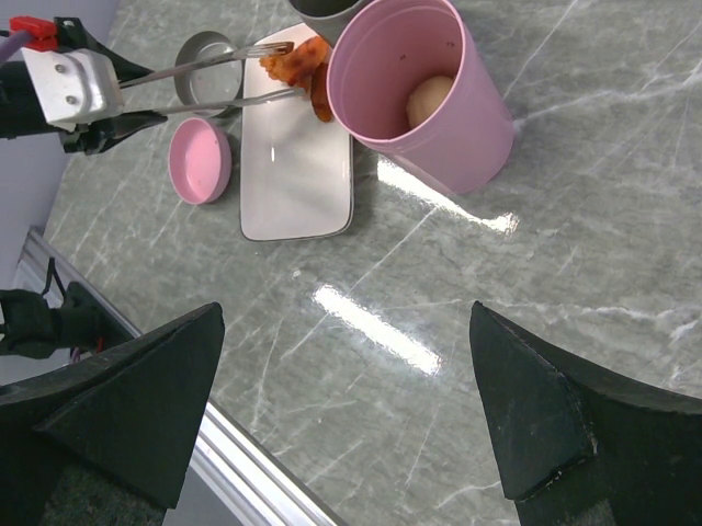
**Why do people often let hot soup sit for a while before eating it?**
They let it cool so that it doesn't burn their mouth.

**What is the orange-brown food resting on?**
It is on the white rectangular plate.

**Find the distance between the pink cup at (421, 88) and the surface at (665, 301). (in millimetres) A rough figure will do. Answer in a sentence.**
The pink cup at (421, 88) and the surface at (665, 301) are 274 millimeters apart.

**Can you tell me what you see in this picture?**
A robot arm's metal prongs reach toward orange-brown food on a white plate, with pink containers and other dishes nearby on a grey marbled surface.

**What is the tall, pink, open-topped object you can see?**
A pink bucket-like container

